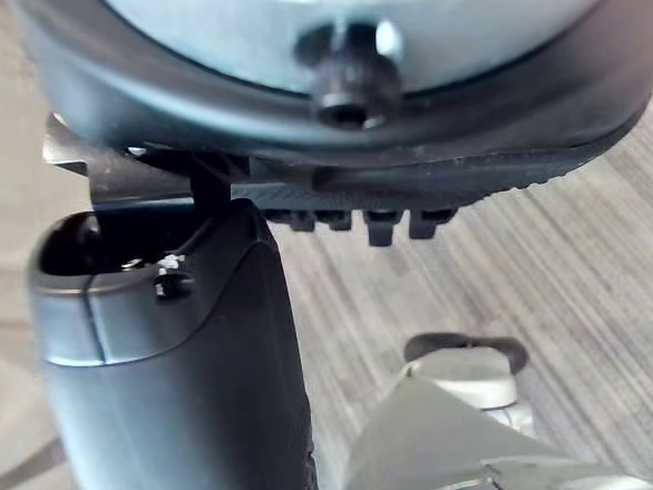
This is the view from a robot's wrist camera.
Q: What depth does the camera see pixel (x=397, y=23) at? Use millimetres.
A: The depth is 42 millimetres.
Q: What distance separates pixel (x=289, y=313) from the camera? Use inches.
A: 3.1 inches from the camera.
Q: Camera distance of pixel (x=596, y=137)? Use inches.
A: 2.2 inches from the camera.
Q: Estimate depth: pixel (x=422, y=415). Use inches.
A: 8.4 inches from the camera.
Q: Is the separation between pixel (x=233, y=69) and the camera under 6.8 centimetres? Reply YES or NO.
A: YES
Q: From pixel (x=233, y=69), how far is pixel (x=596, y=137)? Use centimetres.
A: Somewhere around 5.9 centimetres.
